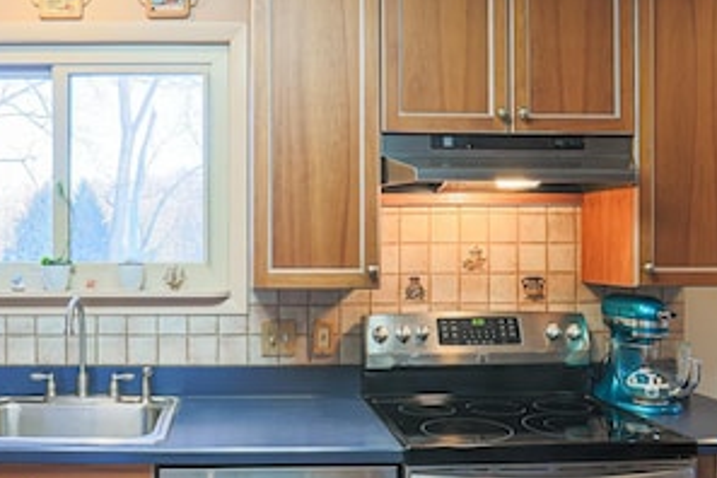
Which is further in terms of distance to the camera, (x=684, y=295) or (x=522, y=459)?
(x=684, y=295)

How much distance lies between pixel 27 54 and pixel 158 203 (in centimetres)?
65

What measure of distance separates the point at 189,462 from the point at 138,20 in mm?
1471

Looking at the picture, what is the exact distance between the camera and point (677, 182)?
2496 mm

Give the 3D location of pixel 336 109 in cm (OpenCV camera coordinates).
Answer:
(-7, -37, 232)

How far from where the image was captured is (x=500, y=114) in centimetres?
239

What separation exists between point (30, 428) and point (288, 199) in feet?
3.60

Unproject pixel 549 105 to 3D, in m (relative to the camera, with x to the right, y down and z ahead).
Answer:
(0.55, -0.38, 2.42)

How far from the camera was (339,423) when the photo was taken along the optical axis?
2.19 m

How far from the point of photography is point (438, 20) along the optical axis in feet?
7.79

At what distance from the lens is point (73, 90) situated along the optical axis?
8.52 feet

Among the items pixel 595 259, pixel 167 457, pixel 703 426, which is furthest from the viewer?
pixel 595 259

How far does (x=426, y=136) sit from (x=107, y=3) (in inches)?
44.6

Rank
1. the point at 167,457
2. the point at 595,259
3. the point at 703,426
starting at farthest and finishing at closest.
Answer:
the point at 595,259 → the point at 703,426 → the point at 167,457

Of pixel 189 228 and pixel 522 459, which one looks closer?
pixel 522 459

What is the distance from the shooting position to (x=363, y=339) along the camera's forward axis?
8.37ft

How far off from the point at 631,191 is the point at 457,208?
1.76 feet

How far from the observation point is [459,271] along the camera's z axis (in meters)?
2.72

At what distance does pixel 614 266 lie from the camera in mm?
2571

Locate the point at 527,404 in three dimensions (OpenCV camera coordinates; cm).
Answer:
(52, 52, 251)

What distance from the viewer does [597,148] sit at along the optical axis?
244cm

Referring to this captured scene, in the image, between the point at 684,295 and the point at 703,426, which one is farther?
the point at 684,295

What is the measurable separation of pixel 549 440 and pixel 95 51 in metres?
1.84
